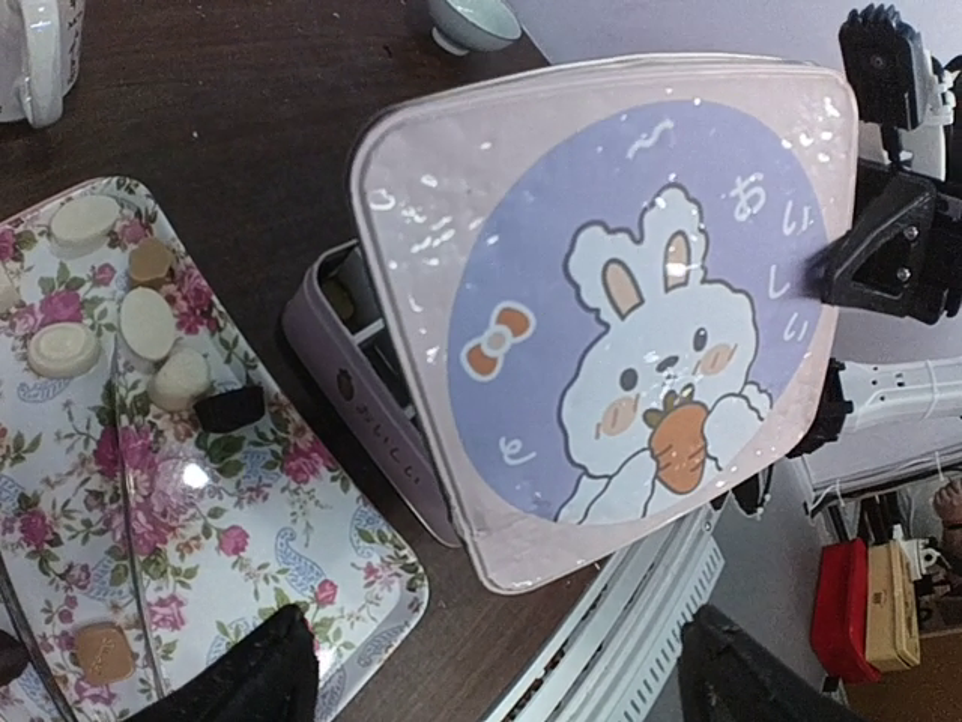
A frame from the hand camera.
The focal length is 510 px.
Question: Under 10 centimeters from my fingertips to the tray at (275, 530)? Return JSON.
Answer: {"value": false}

Question: Looking at this photo, what's the depth of the lid at (592, 236), in centimetres? Return JSON.
Answer: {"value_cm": 13.9}

Question: Before grasping the lid at (592, 236), what lateral and vertical alignment move is needed, in centimetres? Return JSON. Count right and up as positive.
Answer: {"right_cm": 2.6, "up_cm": 6.5}

